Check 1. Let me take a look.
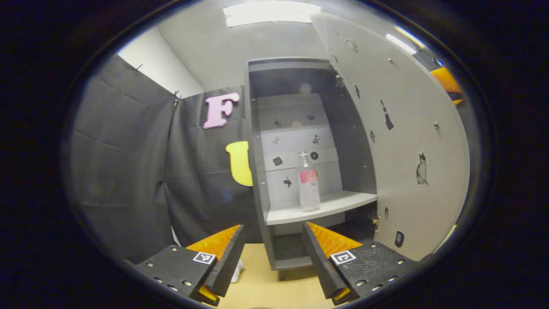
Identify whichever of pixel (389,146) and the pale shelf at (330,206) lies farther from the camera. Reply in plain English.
That's the pale shelf at (330,206).
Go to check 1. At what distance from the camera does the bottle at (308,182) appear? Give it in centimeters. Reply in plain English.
That's 38.5 cm.
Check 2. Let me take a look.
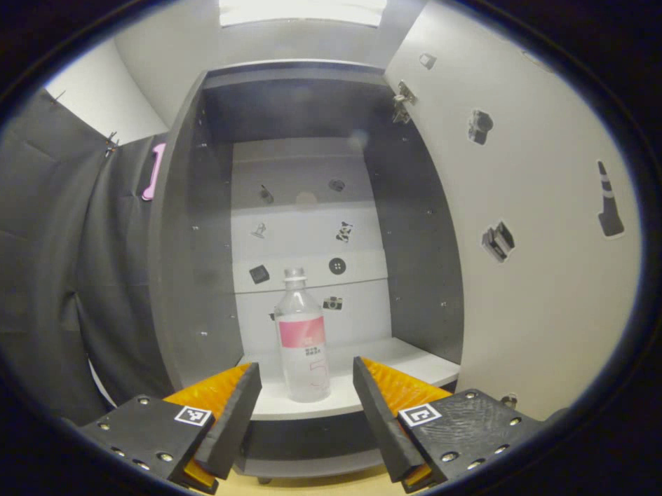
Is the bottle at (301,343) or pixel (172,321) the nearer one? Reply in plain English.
Pixel (172,321).
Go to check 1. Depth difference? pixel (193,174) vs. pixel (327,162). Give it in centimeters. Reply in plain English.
Roughly 17.3 cm farther from the camera.
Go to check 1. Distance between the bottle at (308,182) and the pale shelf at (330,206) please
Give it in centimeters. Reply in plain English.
Best guess: 12.8 cm.
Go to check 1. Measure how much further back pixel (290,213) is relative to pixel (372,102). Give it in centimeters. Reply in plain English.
I'd say 10.3 cm.
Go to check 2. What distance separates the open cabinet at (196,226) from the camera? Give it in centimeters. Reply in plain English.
It's 29.8 cm away.
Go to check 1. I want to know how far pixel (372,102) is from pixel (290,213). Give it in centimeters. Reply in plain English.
Estimated: 46.7 cm.
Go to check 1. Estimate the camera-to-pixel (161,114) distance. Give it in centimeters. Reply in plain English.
Pixel (161,114) sits about 81.8 cm away.
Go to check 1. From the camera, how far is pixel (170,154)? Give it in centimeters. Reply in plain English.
Estimated at 83.3 cm.
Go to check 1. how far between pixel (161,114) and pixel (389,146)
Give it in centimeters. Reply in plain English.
Approximately 141.5 cm.
